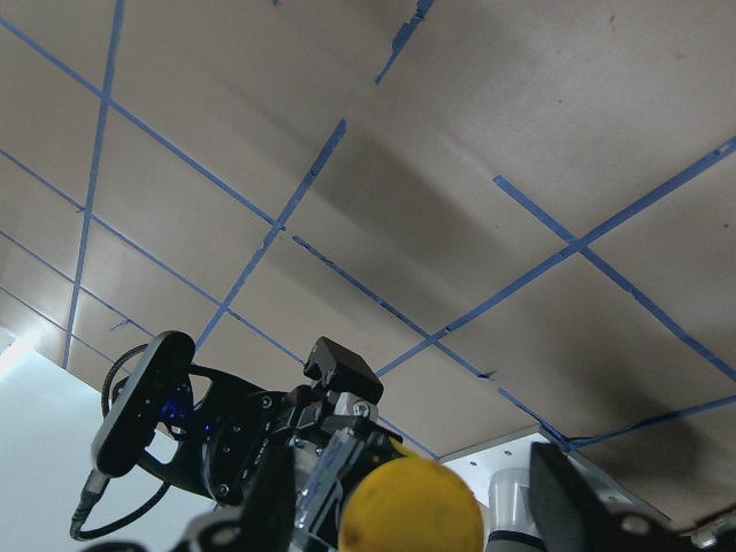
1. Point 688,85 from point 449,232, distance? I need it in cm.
about 24.3 centimeters
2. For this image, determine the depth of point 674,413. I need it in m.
about 0.598 meters
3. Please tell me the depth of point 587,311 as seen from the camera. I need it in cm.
about 54.6 centimeters
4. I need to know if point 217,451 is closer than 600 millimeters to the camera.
yes
